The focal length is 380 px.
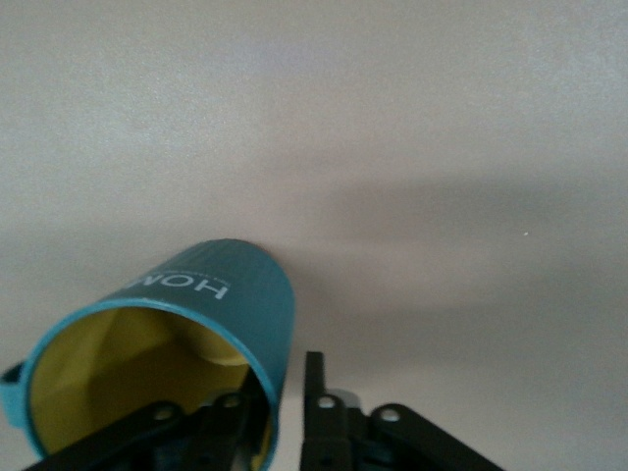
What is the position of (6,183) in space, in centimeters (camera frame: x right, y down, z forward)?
(-16.8, -2.9, 20.4)

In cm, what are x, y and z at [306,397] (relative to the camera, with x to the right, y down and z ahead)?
(-0.3, 5.3, 12.5)

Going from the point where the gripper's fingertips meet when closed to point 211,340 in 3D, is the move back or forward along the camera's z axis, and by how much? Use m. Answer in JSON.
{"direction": "forward", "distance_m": 0.052}

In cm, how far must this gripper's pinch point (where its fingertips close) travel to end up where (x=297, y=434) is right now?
9.5

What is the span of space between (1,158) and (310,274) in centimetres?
17.7

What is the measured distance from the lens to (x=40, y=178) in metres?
0.203

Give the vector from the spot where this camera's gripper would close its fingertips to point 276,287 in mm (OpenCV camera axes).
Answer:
(-9, -35, 22)

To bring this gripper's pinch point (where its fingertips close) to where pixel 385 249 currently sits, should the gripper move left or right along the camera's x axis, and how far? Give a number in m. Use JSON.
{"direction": "right", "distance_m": 0.048}

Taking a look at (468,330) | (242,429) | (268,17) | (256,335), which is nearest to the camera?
(242,429)

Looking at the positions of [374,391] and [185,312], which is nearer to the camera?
[185,312]

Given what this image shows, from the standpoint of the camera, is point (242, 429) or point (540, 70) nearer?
point (242, 429)

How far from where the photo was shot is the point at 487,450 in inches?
9.18

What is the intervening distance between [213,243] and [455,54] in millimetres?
154

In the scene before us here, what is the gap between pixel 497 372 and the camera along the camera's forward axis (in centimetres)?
22.1

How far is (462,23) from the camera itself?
180 mm

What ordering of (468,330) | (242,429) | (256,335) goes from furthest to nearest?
(468,330) > (256,335) > (242,429)

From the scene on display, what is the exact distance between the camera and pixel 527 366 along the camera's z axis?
0.721 ft

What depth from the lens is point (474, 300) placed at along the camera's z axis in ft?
0.694

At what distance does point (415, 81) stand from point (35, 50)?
0.190 m

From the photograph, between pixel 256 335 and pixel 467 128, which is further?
pixel 467 128

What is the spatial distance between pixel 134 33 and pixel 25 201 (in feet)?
0.358

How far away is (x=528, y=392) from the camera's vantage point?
22.3 cm

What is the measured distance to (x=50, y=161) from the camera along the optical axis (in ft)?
0.658

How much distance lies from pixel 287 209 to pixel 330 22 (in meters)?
0.094

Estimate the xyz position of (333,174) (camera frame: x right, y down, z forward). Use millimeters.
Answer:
(9, -33, 198)

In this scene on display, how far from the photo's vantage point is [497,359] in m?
0.219

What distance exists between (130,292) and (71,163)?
0.394ft
